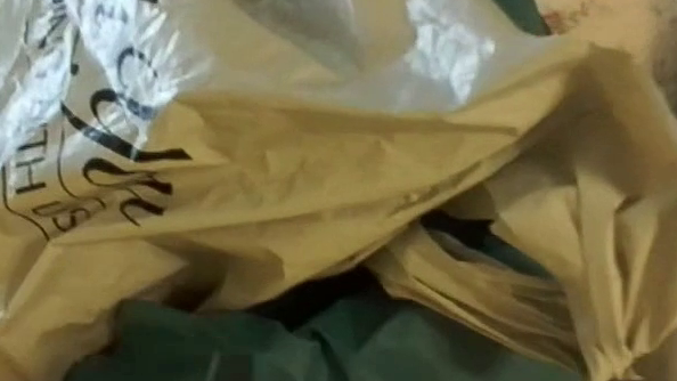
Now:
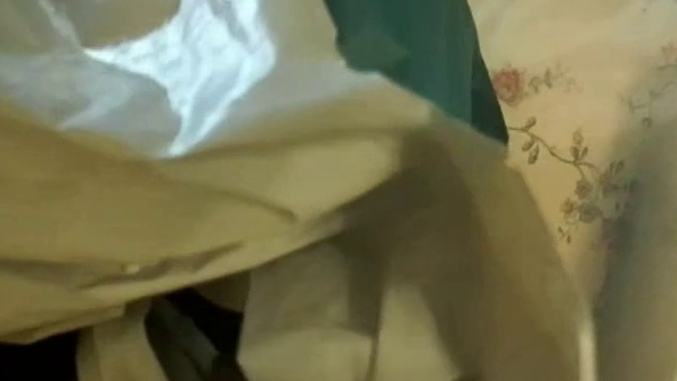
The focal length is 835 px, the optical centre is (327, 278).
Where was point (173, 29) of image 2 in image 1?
[423, 46]
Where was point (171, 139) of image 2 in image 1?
[452, 101]
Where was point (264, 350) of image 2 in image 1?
[514, 209]
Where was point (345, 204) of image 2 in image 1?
[544, 118]
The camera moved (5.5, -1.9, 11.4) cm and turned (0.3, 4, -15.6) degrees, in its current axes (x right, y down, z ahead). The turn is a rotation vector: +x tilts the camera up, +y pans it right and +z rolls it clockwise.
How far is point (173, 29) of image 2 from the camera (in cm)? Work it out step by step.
Match in image 1: (423, 46)
Lens distortion: small
With the camera's turn undone = (423, 46) rotated by (-0.3, -4, 15.6) degrees = (423, 79)
Shift in x = 423 - 173 = 250 px
Pixels from centre = 423 - 327 = 96 px
Depth = (focal length × move right - pixels from centre × move ahead) / shift = (835 × 5.5 - 96 × 11.4) / 250 = (4592.5 - 1094.4) / 250 = 3498.1 / 250 = 14.0 cm
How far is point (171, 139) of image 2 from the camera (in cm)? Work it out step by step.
Match in image 1: (452, 101)
Lens distortion: small
With the camera's turn undone = (452, 101) rotated by (-0.3, -4, 15.6) degrees = (435, 139)
Shift in x = 435 - 171 = 264 px
Pixels from centre = 435 - 327 = 108 px
Depth = (focal length × move right - pixels from centre × move ahead) / shift = (835 × 5.5 - 108 × 11.4) / 264 = (4592.5 - 1231.2) / 264 = 3361.3 / 264 = 12.7 cm
